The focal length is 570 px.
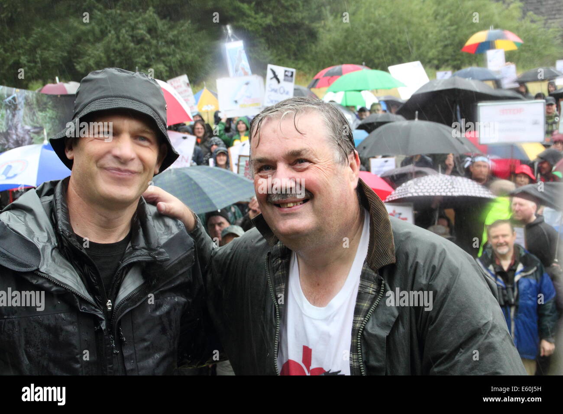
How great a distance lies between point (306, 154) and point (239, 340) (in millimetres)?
960

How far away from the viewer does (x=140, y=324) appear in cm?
237

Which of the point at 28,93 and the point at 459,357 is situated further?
the point at 28,93

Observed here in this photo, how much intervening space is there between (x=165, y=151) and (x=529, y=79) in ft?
42.8

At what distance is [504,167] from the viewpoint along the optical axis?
733 centimetres

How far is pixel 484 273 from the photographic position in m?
2.21

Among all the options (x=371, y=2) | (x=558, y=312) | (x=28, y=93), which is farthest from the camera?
(x=371, y=2)

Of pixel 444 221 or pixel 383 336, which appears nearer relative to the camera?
pixel 383 336

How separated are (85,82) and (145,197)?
0.59 m

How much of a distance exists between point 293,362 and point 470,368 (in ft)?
2.24

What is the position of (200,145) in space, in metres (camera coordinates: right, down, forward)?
(-1.57, -1.19, 11.03)

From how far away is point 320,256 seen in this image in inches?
90.6

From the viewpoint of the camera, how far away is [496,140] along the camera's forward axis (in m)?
6.45

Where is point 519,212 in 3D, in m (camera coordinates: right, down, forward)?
(2.02, 0.05, 4.85)

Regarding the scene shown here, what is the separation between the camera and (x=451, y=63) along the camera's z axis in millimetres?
32844

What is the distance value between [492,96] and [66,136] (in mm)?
9668

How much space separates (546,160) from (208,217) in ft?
15.1

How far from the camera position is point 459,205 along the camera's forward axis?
5.51 m

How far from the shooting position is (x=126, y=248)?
2.43 m

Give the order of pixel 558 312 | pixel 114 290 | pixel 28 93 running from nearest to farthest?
pixel 114 290, pixel 558 312, pixel 28 93

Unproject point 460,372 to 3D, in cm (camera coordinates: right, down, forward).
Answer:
(61, 57, 196)

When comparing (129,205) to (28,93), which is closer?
(129,205)

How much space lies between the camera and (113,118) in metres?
2.33
